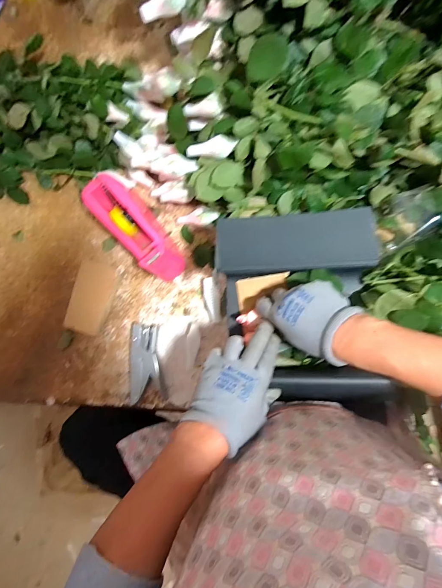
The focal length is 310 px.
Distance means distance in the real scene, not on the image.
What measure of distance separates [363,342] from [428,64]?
0.441m

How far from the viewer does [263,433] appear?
380 millimetres

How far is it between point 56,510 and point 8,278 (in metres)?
1.377

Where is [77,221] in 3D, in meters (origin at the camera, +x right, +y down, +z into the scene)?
(-0.298, -0.148, 0.639)

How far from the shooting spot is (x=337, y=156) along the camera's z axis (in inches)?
18.25

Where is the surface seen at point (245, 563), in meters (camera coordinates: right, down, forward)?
(0.017, 0.193, 0.216)

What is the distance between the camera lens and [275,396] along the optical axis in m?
0.420

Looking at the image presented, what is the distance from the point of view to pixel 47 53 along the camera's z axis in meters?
0.676

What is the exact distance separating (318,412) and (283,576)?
23.1cm

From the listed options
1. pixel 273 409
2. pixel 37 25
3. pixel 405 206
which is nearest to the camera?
pixel 273 409

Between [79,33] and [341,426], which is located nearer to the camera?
[341,426]

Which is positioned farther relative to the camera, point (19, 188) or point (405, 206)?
point (19, 188)

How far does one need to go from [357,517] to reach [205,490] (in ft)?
0.760

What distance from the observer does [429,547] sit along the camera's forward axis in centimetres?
17.7

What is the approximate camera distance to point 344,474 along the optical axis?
0.252m

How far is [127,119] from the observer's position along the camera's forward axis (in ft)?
1.920

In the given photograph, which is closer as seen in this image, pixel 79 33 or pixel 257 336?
pixel 257 336

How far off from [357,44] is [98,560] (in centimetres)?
69.7

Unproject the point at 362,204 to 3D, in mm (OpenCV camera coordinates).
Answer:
(240, -150, 533)

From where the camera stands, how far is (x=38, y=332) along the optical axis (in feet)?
2.091

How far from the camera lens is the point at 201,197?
0.505m

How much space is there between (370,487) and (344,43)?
551 millimetres

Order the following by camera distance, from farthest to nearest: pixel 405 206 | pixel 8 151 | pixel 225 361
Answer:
pixel 8 151
pixel 405 206
pixel 225 361
